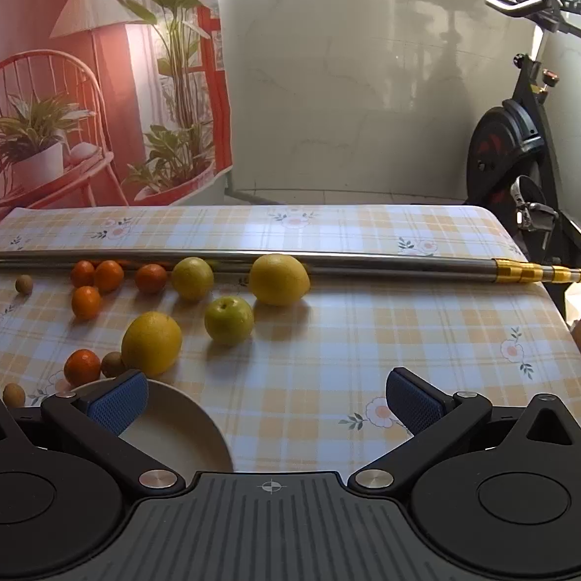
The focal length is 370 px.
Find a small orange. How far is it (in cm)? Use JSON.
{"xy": [82, 366], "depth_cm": 30.9}
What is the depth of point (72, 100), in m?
0.719
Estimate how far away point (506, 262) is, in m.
0.381
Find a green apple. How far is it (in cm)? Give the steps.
Position in the image: (230, 315)
Edges: (229, 295), (229, 345)
Size in pixels = 345 - 295 = 50 px
Physical size ~ 4.7 cm
Depth = focal length * physical size / size in pixels = 370 * 4.7 / 50 = 34.8 cm
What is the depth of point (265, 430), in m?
0.290
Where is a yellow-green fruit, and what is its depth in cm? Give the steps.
Position in the image: (277, 277)
Edges: (249, 279), (309, 279)
Size in pixels = 309 - 249 = 60 px
Physical size ~ 6.1 cm
Depth = focal length * physical size / size in pixels = 370 * 6.1 / 60 = 37.6 cm
